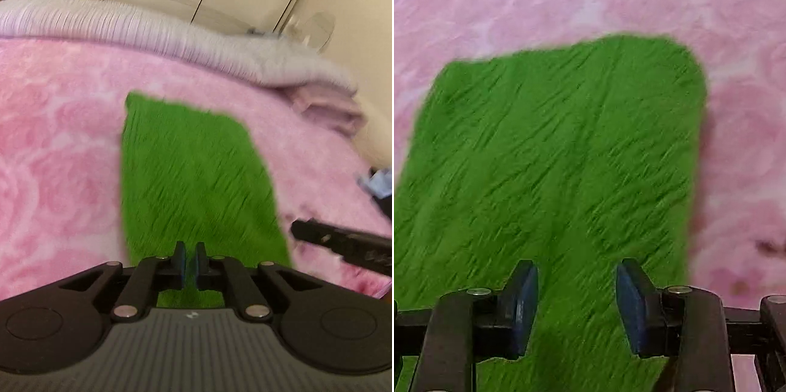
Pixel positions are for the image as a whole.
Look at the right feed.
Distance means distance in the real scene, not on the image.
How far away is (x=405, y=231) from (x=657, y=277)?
14.7 centimetres

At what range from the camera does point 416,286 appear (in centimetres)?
21.1

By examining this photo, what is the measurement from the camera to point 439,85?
34.6 cm

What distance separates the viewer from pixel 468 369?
0.225 ft

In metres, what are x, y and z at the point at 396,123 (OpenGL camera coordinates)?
(-0.200, 0.074, -0.441)

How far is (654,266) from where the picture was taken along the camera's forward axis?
0.207 metres

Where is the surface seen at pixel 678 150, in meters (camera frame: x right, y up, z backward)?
(0.049, 0.025, -0.251)

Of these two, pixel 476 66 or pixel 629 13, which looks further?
pixel 629 13

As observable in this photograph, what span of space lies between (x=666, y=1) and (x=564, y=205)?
0.392 m

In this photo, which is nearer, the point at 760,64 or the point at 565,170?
the point at 565,170

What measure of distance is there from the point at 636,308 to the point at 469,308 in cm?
3.9

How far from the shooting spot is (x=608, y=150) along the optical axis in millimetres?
238

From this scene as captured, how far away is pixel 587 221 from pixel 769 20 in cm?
34.3

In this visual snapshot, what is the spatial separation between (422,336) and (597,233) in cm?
13.1

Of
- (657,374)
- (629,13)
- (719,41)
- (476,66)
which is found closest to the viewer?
(657,374)

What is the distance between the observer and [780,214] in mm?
248

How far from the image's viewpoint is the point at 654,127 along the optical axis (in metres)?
0.255

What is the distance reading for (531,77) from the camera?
1.017 ft

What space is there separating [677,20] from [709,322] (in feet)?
1.482

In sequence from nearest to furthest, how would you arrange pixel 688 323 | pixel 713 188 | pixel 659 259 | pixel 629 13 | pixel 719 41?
pixel 688 323 → pixel 659 259 → pixel 713 188 → pixel 719 41 → pixel 629 13

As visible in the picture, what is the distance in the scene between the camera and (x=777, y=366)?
0.075 meters

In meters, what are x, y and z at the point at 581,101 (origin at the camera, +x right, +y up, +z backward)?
(-0.005, 0.057, -0.271)

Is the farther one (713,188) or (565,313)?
(713,188)
